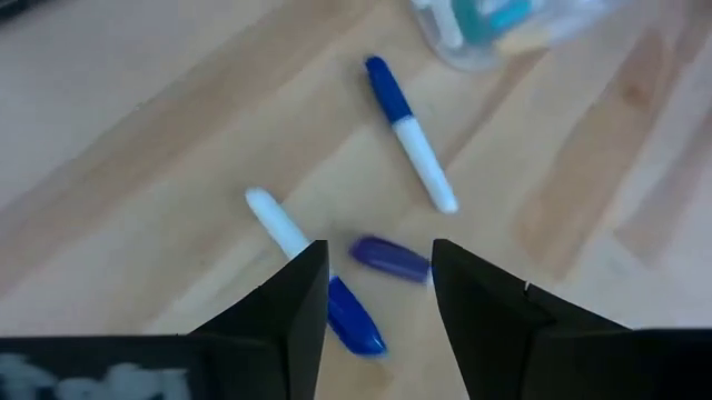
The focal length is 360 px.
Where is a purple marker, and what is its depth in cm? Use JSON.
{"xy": [392, 258], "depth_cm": 16.1}
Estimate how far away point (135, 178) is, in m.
0.15
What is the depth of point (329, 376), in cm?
15.0
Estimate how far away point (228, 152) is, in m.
0.16
